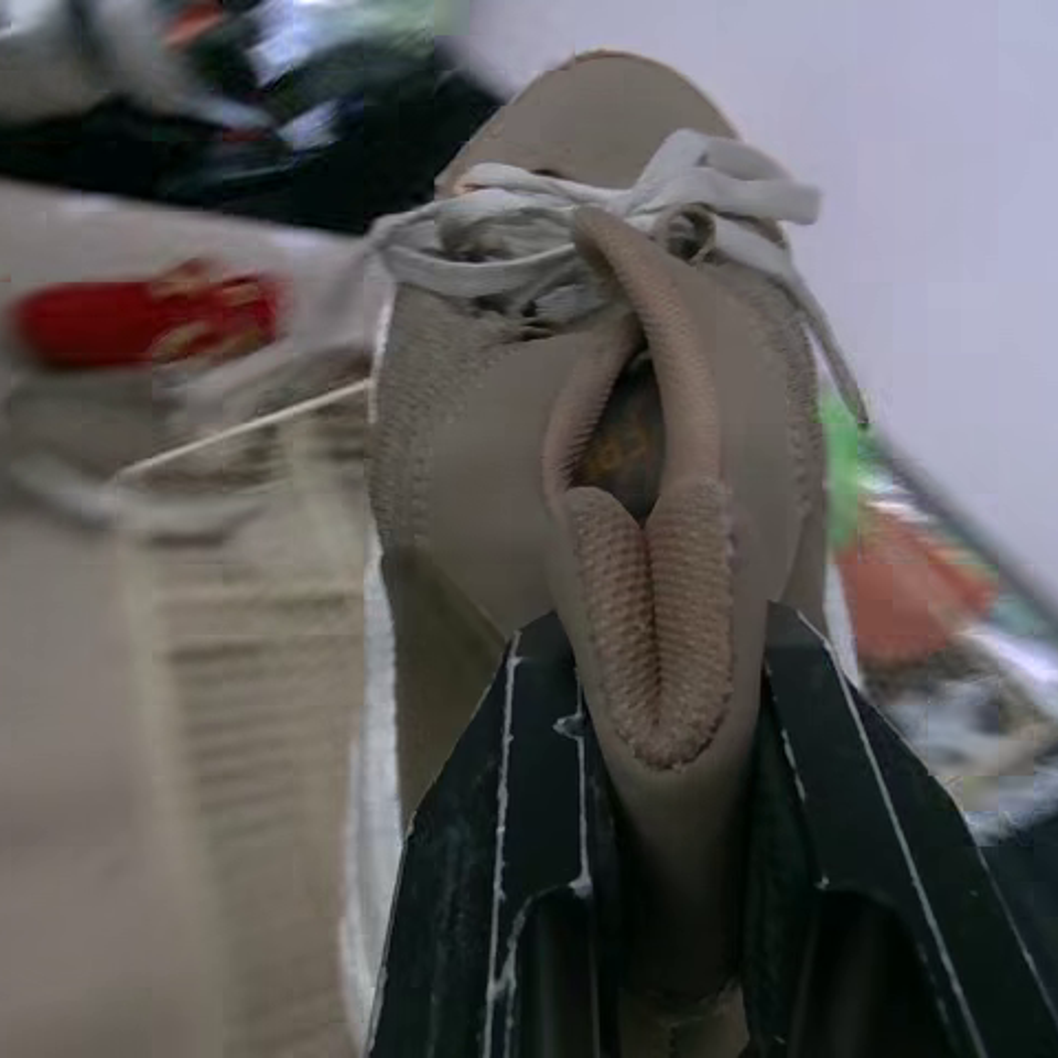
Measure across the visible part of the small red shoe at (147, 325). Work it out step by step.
Physical size ≈ 5.0 cm
Edge pixels: (144, 280), (151, 361)
Size in the image = √((151 - 144)² + (361 - 280)²) = 81 px
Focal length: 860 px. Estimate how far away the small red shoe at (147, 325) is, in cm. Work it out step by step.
Distance from the camera = focal length · physical size / size in the image = 860 · 5.0 / 81 = 53.1 cm
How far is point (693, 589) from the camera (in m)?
0.07
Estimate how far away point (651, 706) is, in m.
0.07
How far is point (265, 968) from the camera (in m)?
0.32
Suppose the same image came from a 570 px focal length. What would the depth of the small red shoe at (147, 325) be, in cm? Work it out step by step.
Distance from the camera = focal length · physical size / size in the image = 570 · 5.0 / 81 = 35.2 cm
